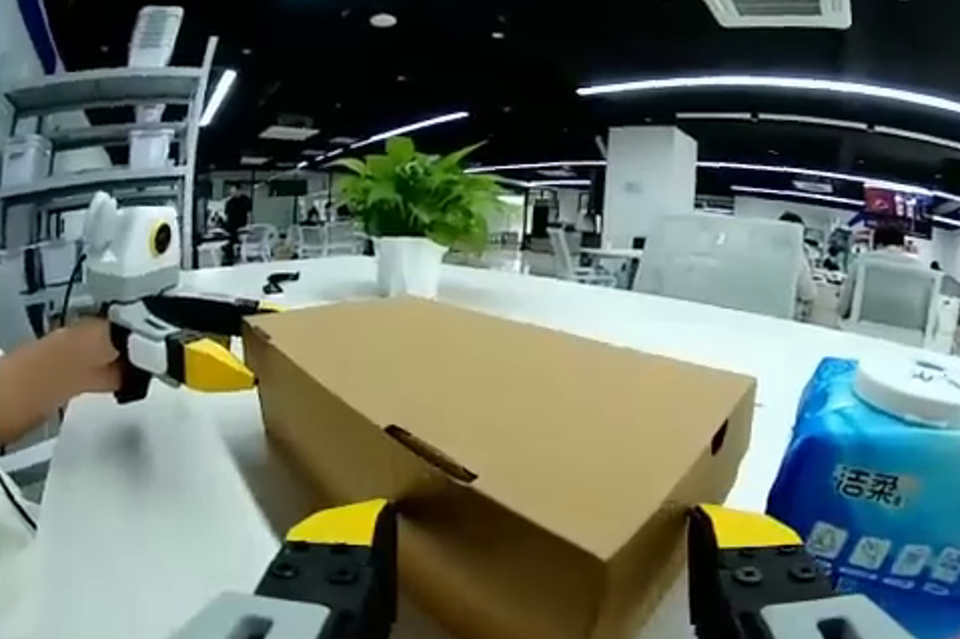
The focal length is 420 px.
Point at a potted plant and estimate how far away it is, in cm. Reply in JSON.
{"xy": [417, 203], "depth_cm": 77.2}
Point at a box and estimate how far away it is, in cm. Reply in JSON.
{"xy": [542, 457], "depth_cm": 11.4}
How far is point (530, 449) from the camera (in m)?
0.118
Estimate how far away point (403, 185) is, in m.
0.761
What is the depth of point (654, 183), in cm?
484.3
